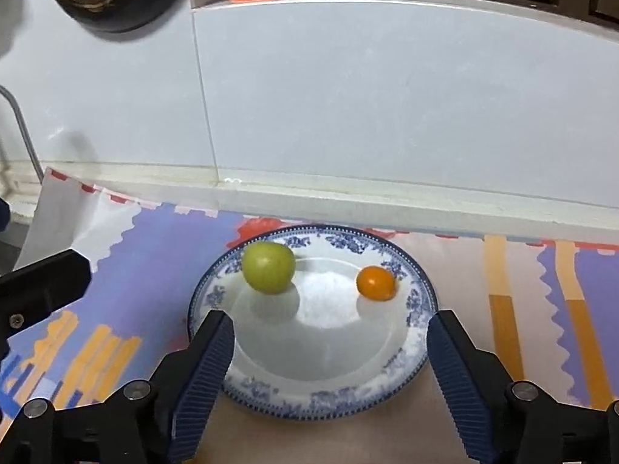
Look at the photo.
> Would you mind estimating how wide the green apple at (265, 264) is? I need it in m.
Best guess: 0.048 m.
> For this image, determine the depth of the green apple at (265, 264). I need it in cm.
I'd say 32.3 cm.
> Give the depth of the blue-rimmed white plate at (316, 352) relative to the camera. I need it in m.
Somewhere near 0.290 m.
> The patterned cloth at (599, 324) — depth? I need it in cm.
Somewhere near 28.8 cm.
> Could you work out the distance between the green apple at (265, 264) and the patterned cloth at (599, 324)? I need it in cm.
About 33.1 cm apart.
